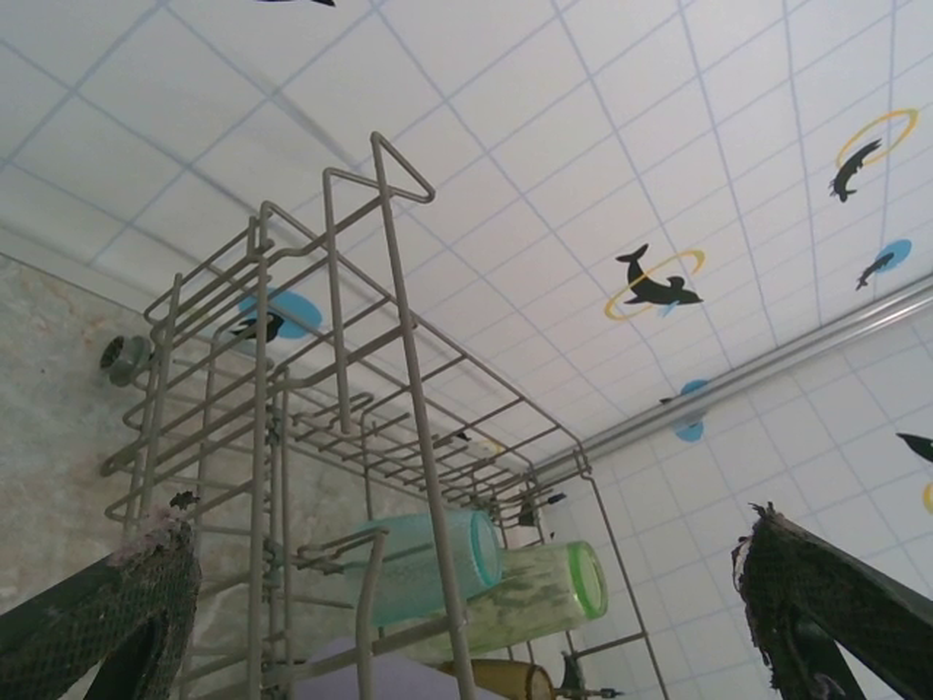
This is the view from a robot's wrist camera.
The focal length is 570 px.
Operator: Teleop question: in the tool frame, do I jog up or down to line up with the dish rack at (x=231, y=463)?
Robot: down
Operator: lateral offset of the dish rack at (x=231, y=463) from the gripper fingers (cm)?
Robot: 18.4 cm to the left
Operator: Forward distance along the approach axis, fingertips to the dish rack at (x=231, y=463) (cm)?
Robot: about 28.2 cm
